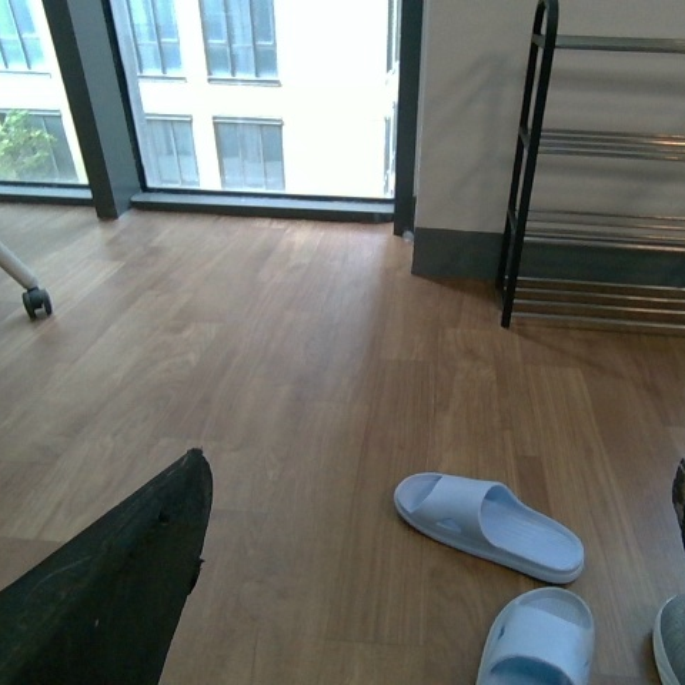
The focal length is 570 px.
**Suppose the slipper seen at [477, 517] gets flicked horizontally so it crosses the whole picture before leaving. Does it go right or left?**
left

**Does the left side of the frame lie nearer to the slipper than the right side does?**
no

